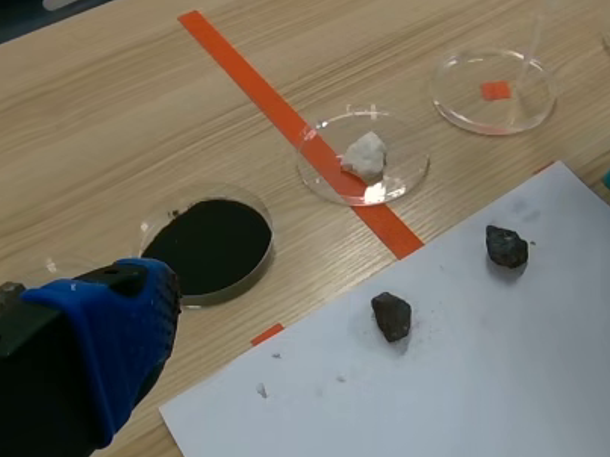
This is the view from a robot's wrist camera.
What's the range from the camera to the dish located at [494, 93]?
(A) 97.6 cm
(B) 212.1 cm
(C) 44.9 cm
(C)
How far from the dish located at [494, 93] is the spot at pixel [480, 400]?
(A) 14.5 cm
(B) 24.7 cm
(B)
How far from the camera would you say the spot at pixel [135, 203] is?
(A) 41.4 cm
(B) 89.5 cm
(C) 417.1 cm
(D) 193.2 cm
(A)
